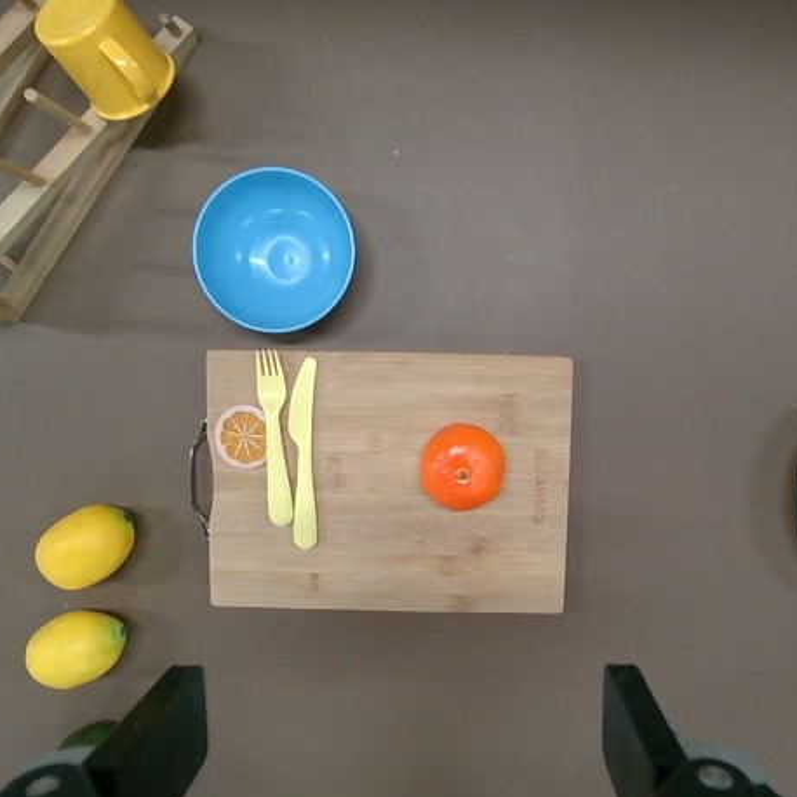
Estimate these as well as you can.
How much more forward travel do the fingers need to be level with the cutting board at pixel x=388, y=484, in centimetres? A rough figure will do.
Approx. 45 centimetres.

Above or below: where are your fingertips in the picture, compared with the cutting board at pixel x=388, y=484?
Below.

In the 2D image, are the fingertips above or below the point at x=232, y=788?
Above.

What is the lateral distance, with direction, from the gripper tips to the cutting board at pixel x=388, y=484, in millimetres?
Left: 45 millimetres.

